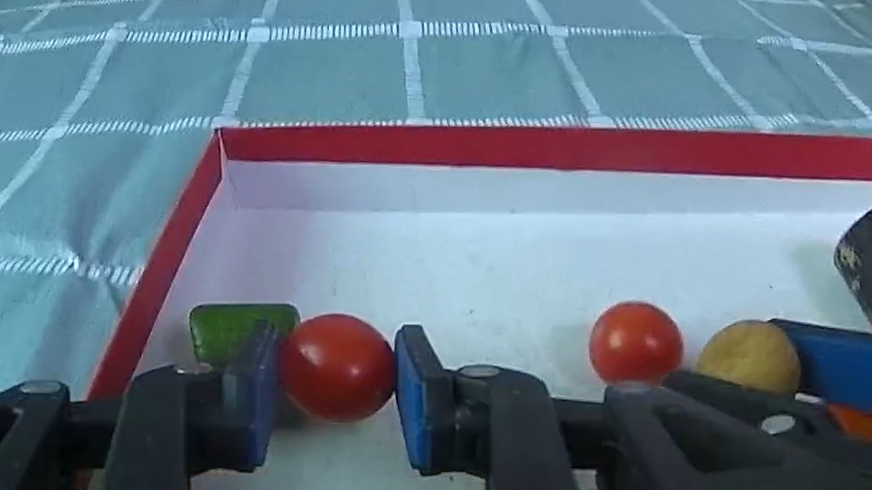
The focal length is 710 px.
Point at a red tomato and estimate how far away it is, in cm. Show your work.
Location: (337, 361)
Endpoints: (337, 314), (337, 421)
Apparent size = 421 - 314 = 107 px
True size ≈ 2.3 cm
Depth = focal length * true size / apparent size = 710 * 2.3 / 107 = 15.3 cm
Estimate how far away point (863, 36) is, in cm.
41.9
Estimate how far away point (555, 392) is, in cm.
18.6
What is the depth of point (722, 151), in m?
0.239
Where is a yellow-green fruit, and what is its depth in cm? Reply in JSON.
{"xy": [749, 352], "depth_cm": 14.2}
